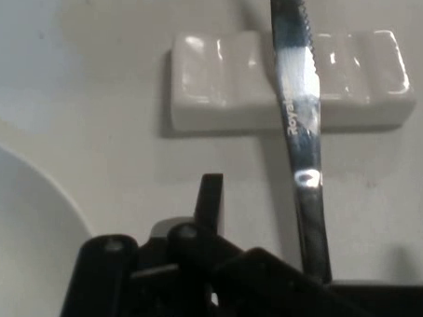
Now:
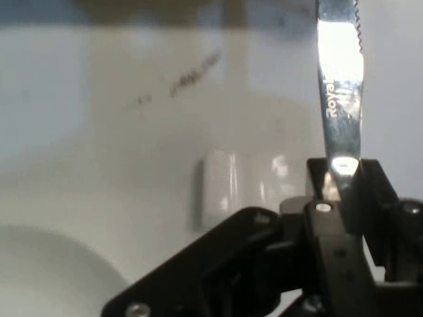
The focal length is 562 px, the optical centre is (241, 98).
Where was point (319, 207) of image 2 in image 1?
on the gripper
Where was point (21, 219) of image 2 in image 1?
out of view
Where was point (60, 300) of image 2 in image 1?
out of view
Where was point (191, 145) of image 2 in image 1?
[156, 34]
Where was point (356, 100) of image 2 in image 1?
moved
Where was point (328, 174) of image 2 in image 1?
moved
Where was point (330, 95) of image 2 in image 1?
moved
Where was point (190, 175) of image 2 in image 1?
[155, 71]
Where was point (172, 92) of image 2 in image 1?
out of view
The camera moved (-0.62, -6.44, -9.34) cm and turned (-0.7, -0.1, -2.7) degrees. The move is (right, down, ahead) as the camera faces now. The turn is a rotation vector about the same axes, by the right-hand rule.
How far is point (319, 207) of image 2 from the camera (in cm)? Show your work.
In image 1: it moves with the camera, so can't triangulate
Depth ~ 14.0 cm
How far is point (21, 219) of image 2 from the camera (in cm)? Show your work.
In image 1: out of view, so can't triangulate
Depth ~ 32.4 cm
